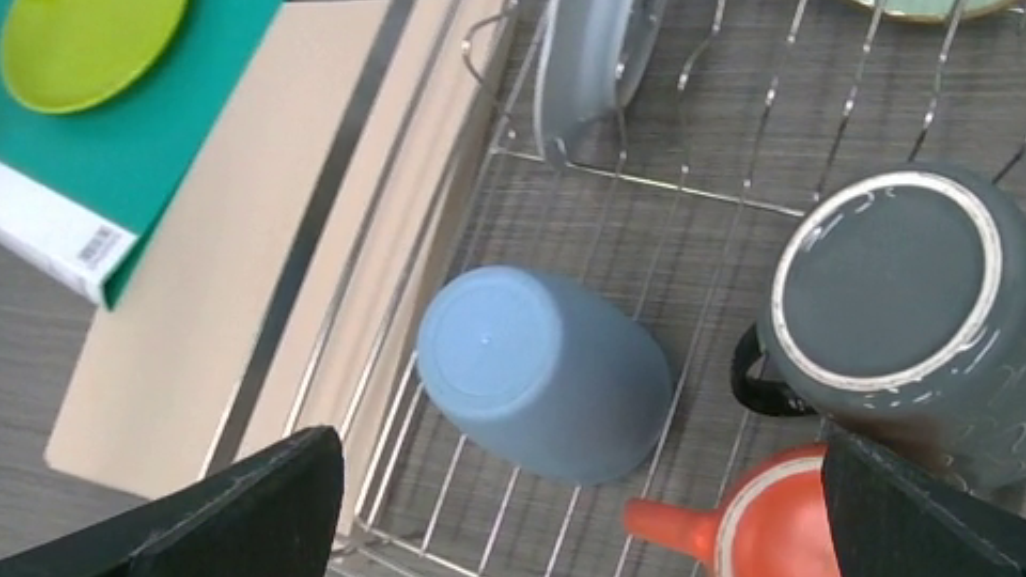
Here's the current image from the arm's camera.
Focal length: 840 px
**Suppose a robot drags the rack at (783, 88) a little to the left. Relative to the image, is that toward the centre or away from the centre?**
toward the centre

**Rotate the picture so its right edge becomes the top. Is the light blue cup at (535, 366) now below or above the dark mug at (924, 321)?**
below

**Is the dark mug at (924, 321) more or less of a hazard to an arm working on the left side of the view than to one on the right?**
less

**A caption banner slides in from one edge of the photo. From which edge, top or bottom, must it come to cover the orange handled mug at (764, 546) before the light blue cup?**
bottom

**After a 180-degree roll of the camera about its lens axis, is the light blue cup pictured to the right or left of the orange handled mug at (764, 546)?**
right

